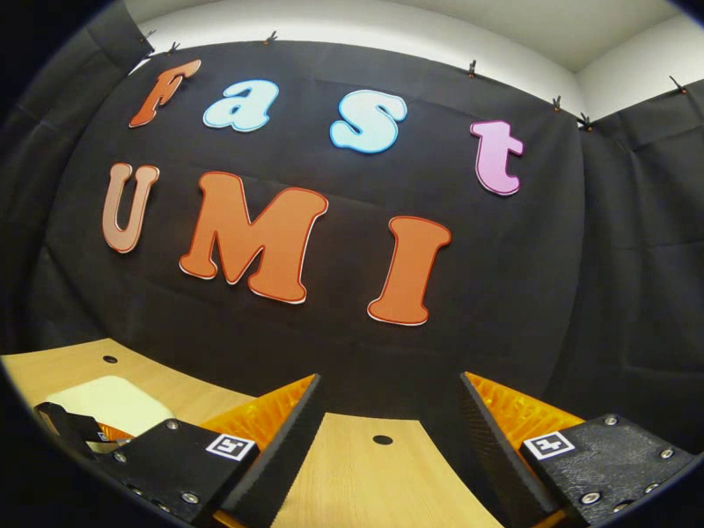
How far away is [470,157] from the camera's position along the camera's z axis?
0.31 metres

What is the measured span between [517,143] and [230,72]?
0.48 meters

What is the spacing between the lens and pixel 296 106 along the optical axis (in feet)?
1.06

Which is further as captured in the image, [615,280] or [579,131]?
[579,131]

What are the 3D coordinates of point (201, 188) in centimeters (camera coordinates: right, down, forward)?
(-19.7, -10.6, 31.9)

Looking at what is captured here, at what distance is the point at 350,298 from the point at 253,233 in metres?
0.14

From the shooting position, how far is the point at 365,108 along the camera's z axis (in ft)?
1.04

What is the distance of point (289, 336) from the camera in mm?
314

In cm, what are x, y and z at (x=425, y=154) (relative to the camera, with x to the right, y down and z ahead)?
(8.7, -15.1, 31.3)

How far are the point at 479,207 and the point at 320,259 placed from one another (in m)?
0.20

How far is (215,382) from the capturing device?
0.32 meters

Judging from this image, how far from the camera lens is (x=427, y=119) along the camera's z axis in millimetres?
317

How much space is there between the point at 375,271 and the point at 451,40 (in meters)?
0.59

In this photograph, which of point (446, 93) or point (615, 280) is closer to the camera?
point (615, 280)

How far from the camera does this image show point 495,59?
1.363 ft

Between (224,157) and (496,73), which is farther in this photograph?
(496,73)

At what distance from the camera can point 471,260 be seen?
0.31 m

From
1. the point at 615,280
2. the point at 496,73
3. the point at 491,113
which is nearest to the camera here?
the point at 615,280

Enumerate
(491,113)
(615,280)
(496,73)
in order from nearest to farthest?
(615,280) → (491,113) → (496,73)

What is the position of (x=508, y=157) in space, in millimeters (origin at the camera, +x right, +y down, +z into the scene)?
(206, -162, 314)

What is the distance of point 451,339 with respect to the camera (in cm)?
31.5

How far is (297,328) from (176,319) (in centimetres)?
17.1

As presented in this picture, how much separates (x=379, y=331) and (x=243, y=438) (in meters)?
0.25
